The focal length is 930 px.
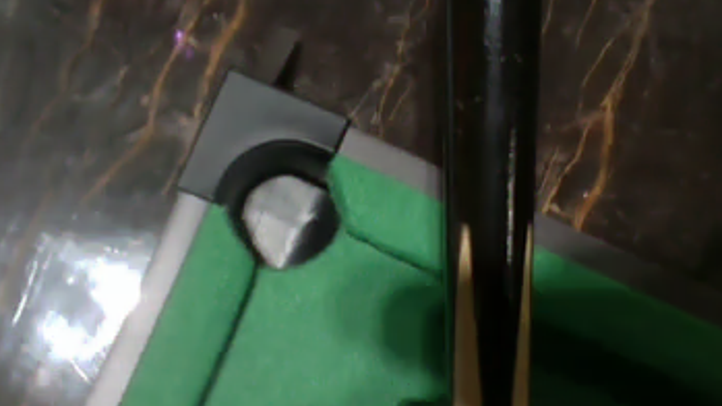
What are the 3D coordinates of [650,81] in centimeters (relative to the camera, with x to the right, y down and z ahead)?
(10.8, -4.5, 35.8)

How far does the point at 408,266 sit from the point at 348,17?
4.39 inches

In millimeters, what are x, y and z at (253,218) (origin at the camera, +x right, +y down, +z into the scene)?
(-36, 5, 313)

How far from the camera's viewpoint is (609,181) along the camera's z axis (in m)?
0.350

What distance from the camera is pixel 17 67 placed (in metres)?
0.334

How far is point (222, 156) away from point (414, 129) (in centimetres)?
10.3

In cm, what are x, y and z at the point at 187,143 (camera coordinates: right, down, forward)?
(-6.3, -2.1, 33.6)

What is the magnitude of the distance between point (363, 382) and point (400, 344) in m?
0.016

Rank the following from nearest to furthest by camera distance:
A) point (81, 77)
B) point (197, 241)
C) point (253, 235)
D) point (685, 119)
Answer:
point (197, 241) → point (253, 235) → point (81, 77) → point (685, 119)

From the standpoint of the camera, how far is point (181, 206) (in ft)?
0.862

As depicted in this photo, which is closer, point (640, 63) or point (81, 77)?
point (81, 77)

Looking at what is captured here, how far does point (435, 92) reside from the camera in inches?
13.71

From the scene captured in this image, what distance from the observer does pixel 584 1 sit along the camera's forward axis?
0.359 m

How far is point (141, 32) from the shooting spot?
34.0 centimetres

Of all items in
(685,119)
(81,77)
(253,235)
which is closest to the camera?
(253,235)

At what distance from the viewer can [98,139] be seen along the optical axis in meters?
0.333

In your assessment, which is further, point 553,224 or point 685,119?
point 685,119

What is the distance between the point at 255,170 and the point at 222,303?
43 millimetres

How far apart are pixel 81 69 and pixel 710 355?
230 mm

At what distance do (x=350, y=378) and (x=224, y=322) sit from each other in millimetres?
42

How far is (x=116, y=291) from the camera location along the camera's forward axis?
1.069 feet

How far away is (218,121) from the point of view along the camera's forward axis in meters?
0.264
